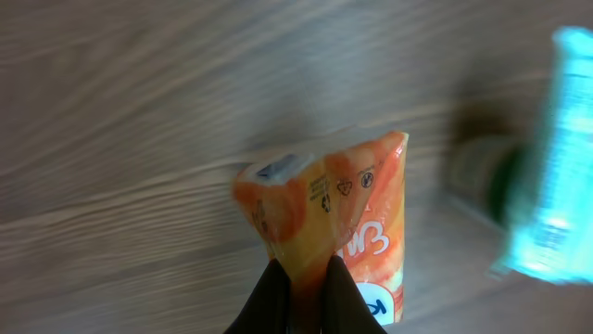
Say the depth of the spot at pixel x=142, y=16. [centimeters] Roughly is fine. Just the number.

23

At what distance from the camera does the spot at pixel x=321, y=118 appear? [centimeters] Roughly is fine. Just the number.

25

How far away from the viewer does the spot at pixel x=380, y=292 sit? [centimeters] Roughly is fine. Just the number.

10

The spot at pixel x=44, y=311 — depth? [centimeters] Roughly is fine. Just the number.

28

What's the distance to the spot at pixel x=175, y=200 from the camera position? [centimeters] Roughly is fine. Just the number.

26

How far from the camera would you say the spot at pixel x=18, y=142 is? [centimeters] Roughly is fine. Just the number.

25

